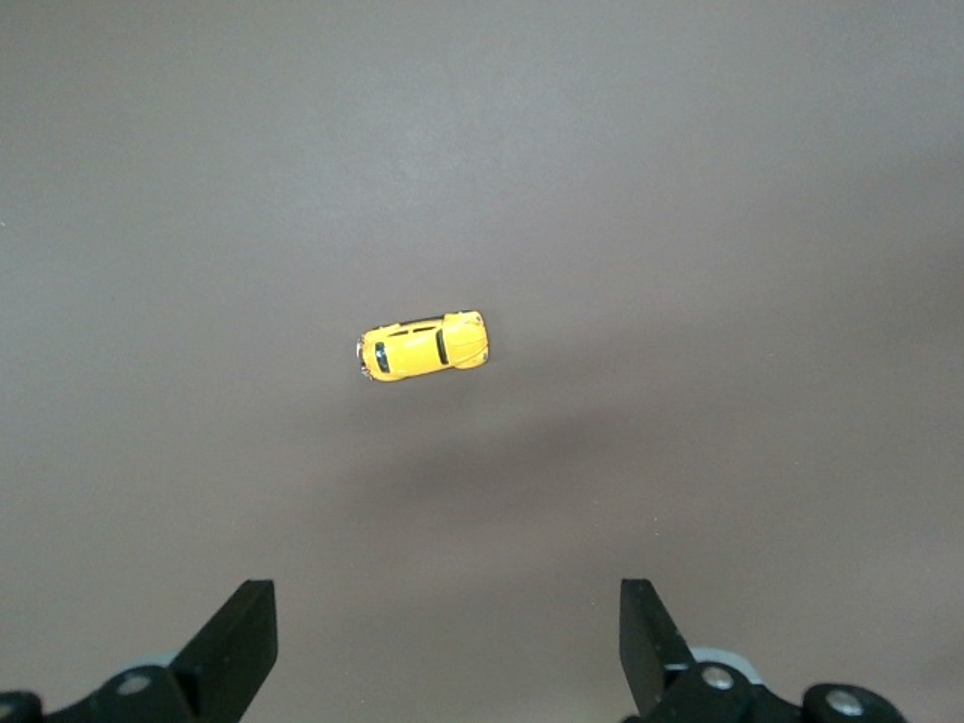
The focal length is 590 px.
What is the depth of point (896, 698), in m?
0.601
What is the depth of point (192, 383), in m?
0.504
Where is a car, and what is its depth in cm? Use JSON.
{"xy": [416, 347], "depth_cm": 47.1}
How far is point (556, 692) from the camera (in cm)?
58.5
